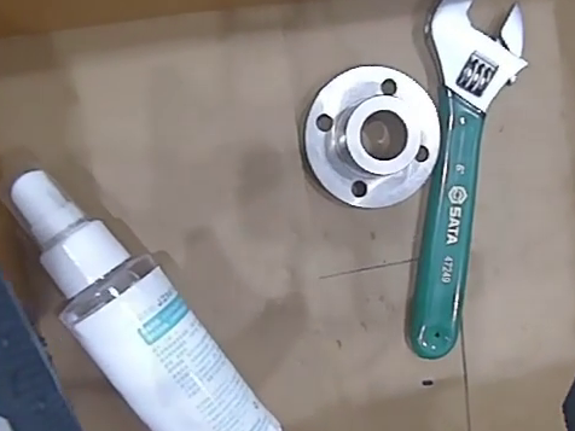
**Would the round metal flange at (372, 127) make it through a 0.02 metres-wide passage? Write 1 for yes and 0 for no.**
0

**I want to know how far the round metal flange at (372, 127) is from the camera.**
0.233 metres

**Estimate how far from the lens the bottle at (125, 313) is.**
0.183 metres

